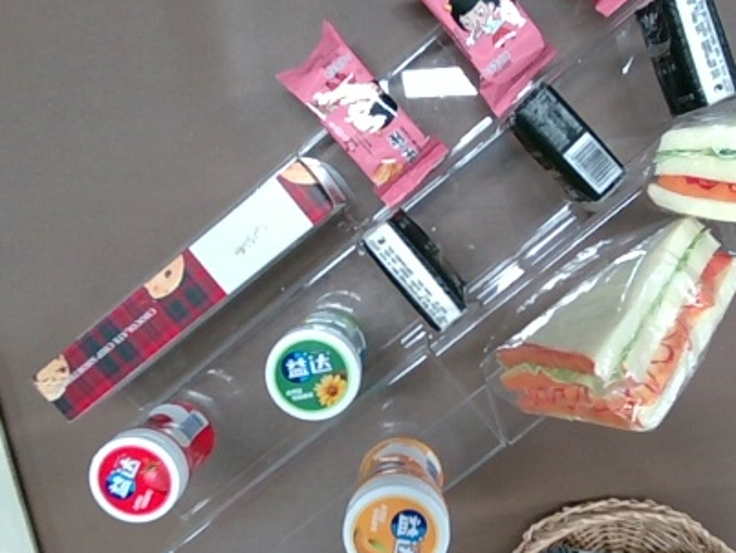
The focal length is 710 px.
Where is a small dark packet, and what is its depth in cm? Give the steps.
Location: (553, 134)
Opposite edges: (524, 101), (608, 193)
Size in the image = sqrt((608 - 524)**2 + (193 - 101)**2) = 125 px
Actual size ~ 7.4 cm
Depth = focal length * actual size / size in the image = 710 * 7.4 / 125 = 42.0 cm
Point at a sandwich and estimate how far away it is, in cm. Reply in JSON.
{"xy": [610, 357], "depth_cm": 32.2}
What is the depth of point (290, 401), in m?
0.414
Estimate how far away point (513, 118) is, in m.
0.423
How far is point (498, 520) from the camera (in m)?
0.603
